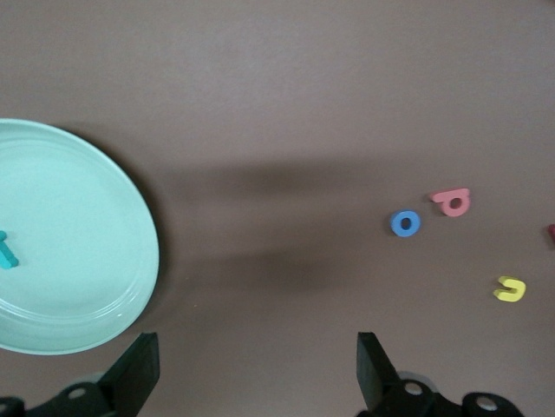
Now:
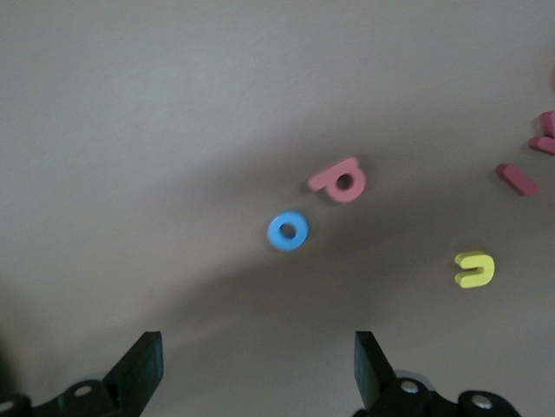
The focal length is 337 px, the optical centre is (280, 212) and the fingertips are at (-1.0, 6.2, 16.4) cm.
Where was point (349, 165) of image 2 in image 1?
[463, 193]
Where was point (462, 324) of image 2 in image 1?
[487, 325]
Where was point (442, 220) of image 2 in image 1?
[502, 249]
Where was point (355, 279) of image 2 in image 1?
[433, 271]
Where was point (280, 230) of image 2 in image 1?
[402, 221]
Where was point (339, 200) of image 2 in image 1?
[447, 214]
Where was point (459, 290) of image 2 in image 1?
[494, 300]
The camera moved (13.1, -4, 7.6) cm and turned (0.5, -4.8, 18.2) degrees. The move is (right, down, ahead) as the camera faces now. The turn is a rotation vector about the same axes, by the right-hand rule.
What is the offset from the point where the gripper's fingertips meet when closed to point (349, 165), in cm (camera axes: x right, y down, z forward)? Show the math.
Same point in image 1: (463, 193)
Lens distortion: small
With the camera's turn undone = (463, 193) rotated by (-0.5, 4.8, -18.2) degrees = (485, 132)
Shift in x = 485 - 349 = 136 px
Pixels from centre = 485 - 280 = 205 px
Depth = (focal length * move right - pixels from centre * move ahead) / shift = (337 * 13.1 - 205 * 7.6) / 136 = (4414.7 - 1558) / 136 = 2856.7 / 136 = 21.0 cm
Right of the camera = (x - centre x) * depth / focal length = (349 - 280) * 21.0 / 337 = 4.3 cm
Down from the camera = (y - centre y) * depth / focal length = (165 - 212) * 21.0 / 337 = -2.9 cm
From the fingertips = (right, down, depth) - fingertips = (4.3, -2.9, 21.0) - (-1.0, 6.2, 16.4) = (5.3, -9.1, 4.6) cm
Between the fingers? no
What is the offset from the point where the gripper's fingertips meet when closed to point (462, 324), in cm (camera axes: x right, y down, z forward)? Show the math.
Same point in image 1: (487, 325)
Lens distortion: small
With the camera's turn undone = (487, 325) rotated by (-0.5, 4.8, -18.2) degrees = (556, 256)
Shift in x = 556 - 462 = 94 px
Pixels from centre = 556 - 280 = 276 px
Depth = (focal length * move right - pixels from centre * move ahead) / shift = (337 * 13.1 - 276 * 7.6) / 94 = (4414.7 - 2097.6) / 94 = 2317.1 / 94 = 24.6 cm
Right of the camera ~ 13.5 cm
Down from the camera ~ 8.3 cm
From the fingertips = (right, down, depth) - fingertips = (13.5, 8.3, 24.6) - (-1.0, 6.2, 16.4) = (14.5, 2.1, 8.2) cm
Between the fingers? no
